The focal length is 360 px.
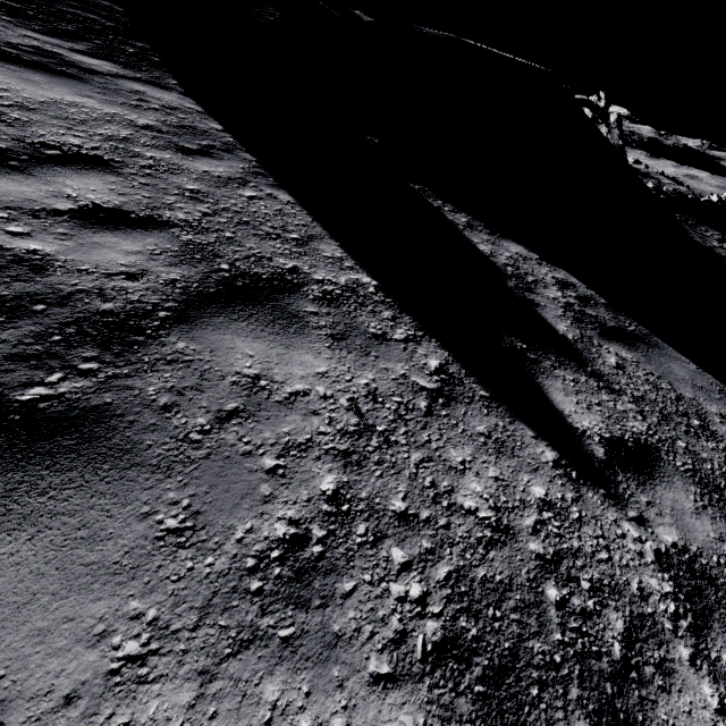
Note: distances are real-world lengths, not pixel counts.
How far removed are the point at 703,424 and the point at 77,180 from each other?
5.86 metres

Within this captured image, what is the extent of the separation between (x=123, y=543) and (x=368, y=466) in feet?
3.38

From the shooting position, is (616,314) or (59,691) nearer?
(59,691)

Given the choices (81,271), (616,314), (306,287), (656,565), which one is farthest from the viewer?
(616,314)

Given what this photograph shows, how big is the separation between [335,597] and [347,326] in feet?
5.70

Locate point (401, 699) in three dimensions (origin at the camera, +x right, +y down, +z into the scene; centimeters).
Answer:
(13, 111, 120)

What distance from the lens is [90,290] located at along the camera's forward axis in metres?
2.07

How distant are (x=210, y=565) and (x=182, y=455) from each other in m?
0.48

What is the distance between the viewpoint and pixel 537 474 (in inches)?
85.5

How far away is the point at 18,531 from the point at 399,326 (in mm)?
2376

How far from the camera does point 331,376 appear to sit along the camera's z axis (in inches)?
87.4

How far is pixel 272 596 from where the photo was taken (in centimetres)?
129

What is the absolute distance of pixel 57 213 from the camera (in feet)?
8.18

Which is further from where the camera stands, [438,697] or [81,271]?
[81,271]

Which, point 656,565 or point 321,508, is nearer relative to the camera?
point 321,508

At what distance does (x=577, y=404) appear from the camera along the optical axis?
2.91 metres

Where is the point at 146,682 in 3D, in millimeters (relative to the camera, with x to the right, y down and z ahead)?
(-617, 911, 1036)

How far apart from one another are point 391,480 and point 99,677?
4.01 ft

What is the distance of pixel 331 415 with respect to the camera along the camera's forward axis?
6.52ft

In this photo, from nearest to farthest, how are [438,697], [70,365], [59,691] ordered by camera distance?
[59,691] < [438,697] < [70,365]

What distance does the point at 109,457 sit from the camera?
145cm

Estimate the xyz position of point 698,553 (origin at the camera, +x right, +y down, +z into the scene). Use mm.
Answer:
(1971, 1117, 2135)

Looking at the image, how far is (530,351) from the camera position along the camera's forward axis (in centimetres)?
331
